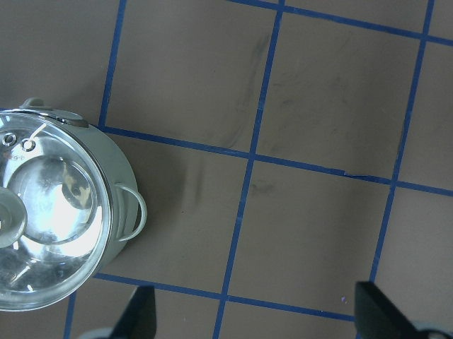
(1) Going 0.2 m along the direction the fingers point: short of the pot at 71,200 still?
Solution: yes
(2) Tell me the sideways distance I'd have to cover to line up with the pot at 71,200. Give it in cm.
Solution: Estimate: 24.5 cm left.
